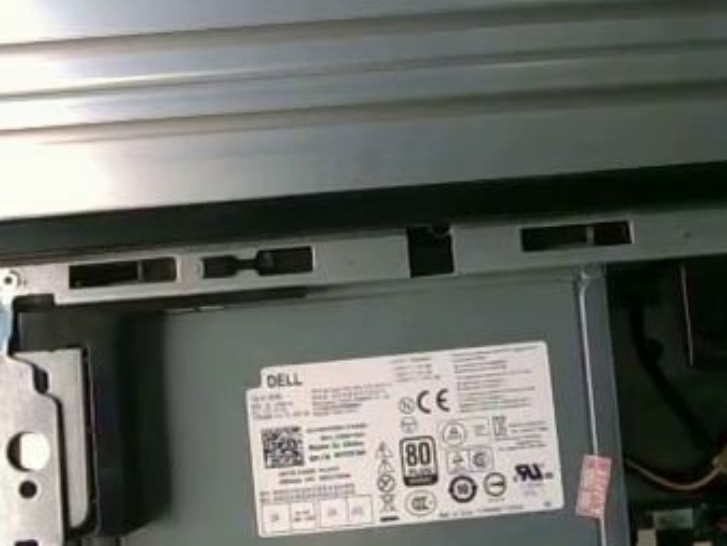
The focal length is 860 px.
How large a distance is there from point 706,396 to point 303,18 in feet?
0.797

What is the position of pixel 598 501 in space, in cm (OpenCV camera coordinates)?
(5.9, 5.8, 21.1)

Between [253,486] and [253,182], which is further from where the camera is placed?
[253,182]

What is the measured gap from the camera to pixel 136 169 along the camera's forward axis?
0.387 meters

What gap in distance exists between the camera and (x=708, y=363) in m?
0.216

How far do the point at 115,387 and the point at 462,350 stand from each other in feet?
0.285

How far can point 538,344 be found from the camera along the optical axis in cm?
21.5

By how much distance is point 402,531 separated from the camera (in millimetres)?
212

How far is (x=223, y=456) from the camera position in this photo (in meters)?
0.216

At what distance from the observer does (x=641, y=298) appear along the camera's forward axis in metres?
0.361

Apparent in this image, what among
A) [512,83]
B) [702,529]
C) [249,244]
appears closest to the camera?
[249,244]

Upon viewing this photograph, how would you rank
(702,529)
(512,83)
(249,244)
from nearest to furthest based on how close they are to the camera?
(249,244) → (702,529) → (512,83)

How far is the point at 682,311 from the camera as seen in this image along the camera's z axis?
0.217m

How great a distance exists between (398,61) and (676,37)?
0.411 feet

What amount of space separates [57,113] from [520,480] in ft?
0.921

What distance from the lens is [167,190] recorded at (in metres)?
0.385

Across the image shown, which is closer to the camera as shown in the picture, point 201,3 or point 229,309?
point 229,309

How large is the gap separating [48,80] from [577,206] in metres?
0.277

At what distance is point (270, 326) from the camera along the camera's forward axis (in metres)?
0.219

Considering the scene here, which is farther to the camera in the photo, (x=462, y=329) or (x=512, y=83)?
(x=512, y=83)

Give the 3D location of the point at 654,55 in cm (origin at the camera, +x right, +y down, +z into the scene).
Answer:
(13.0, -9.7, 38.0)

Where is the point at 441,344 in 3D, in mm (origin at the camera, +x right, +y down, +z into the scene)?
(20, 18, 217)

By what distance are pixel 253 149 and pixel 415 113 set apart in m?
0.074
